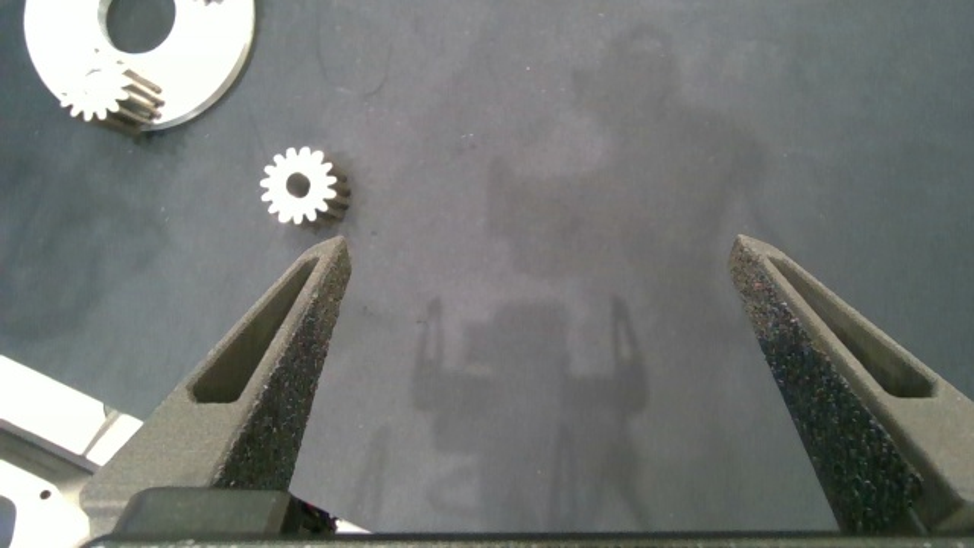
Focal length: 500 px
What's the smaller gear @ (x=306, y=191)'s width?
1.6 in

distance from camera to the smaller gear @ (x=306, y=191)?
11.0 in

